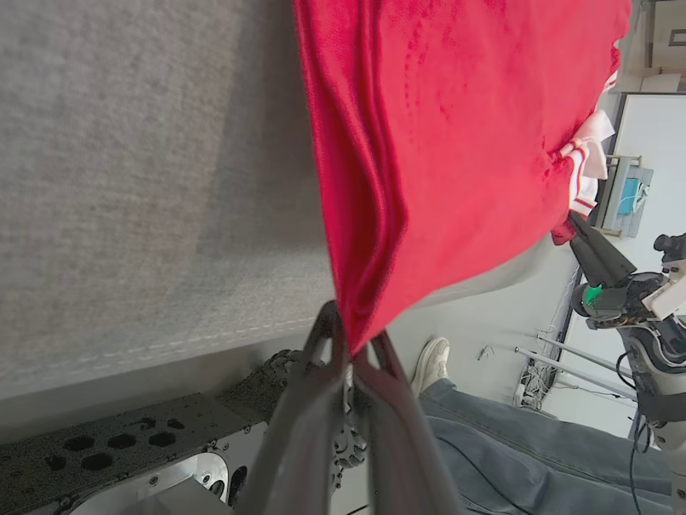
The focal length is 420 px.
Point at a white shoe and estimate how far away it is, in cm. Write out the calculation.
Position in the image: (431, 371)
Edge pixels: (427, 387), (441, 337)
Apparent span = √((441 - 427)² + (387 - 337)²) = 52 px
True span ≈ 15.3 cm
Depth = focal length × true span / apparent span = 420 × 15.3 / 52 = 123.6 cm
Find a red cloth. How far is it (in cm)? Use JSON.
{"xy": [454, 86], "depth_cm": 12.8}
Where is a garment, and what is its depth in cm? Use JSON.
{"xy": [540, 462], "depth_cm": 78.1}
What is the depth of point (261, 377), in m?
0.581
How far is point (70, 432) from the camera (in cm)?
39.5
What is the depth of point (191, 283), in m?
0.113
